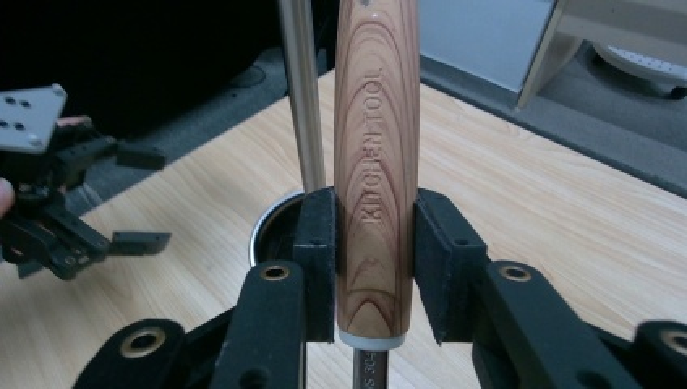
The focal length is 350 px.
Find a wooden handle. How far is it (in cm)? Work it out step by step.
Position in the image: (378, 57)
Endpoints: (334, 168), (416, 169)
Apparent size = √((416 − 334)² + (169 − 168)²) = 82 px
Real size ≈ 2.3 cm
Distance from the camera = focal length × real size ÷ apparent size = 350 × 2.3 ÷ 82 = 9.8 cm
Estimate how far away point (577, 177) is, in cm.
40.4
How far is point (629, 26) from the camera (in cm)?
105.3
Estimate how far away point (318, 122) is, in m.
0.246
